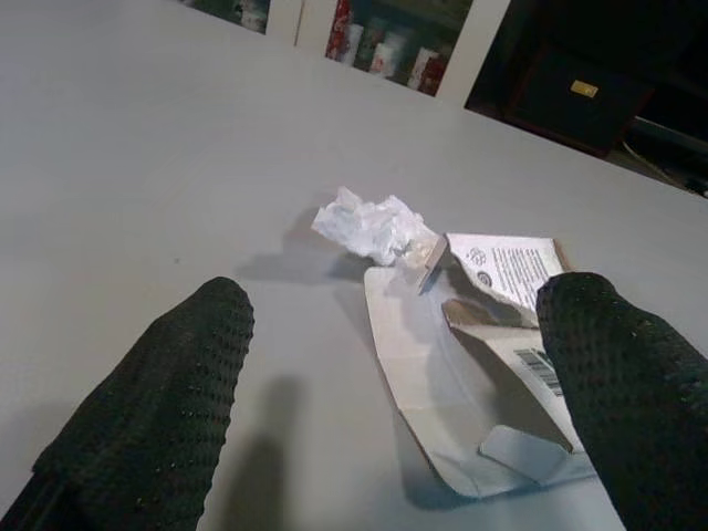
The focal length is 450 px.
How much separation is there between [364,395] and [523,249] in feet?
0.329

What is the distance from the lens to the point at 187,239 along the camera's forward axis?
0.644 ft

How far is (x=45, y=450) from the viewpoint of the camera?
0.058 metres

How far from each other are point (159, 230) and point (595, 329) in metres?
0.175

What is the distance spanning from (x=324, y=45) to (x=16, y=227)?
0.873 meters

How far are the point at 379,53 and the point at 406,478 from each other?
99.3cm

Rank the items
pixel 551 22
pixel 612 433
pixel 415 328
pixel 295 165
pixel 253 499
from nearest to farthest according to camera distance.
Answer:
1. pixel 612 433
2. pixel 253 499
3. pixel 415 328
4. pixel 295 165
5. pixel 551 22

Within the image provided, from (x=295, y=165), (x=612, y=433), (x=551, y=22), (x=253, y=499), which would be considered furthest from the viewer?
(x=551, y=22)

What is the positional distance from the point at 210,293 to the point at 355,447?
78 mm

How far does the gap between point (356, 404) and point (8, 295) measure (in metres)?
0.121

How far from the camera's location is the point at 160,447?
60 mm

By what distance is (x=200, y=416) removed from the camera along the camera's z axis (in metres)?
0.071

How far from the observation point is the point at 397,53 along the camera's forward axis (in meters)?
0.994

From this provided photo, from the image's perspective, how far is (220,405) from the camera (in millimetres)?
81

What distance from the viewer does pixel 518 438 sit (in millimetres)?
142

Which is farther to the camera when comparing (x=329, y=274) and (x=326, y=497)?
(x=329, y=274)

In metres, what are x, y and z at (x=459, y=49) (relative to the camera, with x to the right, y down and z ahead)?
(0.200, -0.429, 0.882)

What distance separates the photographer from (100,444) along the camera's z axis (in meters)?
0.056

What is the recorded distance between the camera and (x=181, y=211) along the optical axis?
0.689ft

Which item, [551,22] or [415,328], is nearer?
[415,328]

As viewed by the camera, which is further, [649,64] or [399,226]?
[649,64]

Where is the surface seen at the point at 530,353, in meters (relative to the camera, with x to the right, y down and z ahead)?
(0.063, 0.032, 0.165)

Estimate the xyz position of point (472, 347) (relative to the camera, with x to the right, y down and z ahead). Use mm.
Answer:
(49, 35, 192)
